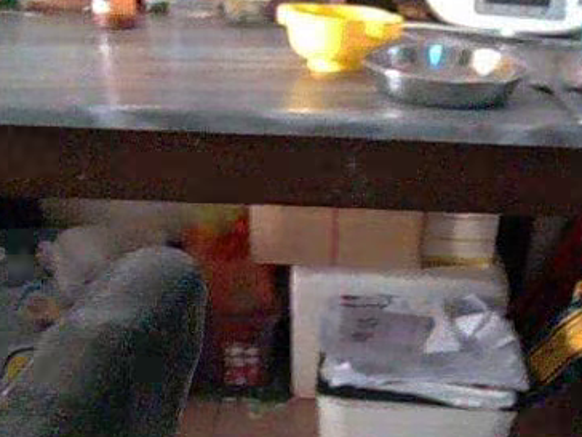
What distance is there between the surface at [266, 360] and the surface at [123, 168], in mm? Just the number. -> 736
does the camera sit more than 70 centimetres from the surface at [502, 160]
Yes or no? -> no
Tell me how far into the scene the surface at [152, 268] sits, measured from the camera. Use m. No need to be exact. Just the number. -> 0.09
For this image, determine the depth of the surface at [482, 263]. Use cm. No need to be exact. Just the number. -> 115
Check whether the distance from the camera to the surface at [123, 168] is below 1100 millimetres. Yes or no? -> yes
